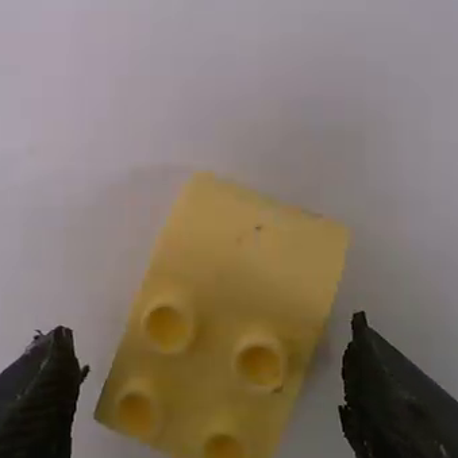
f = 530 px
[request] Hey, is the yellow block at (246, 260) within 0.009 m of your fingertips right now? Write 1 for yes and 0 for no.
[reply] 0
